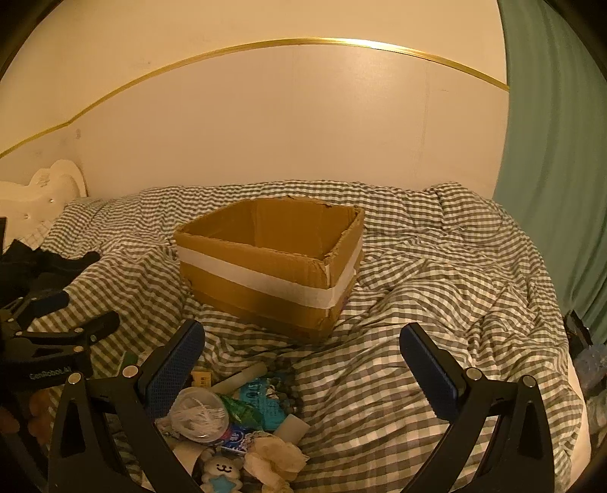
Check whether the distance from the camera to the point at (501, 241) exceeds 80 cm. no
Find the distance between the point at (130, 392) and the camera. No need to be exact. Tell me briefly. Around 5 cm.
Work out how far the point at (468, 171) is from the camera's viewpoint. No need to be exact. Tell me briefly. It's roughly 48 cm from the lens.
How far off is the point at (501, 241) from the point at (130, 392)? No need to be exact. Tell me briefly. Looks like 65 cm.
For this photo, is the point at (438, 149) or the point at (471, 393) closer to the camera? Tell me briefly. The point at (471, 393) sits closer.
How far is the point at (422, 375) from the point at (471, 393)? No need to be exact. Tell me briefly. I'd say 3 cm.
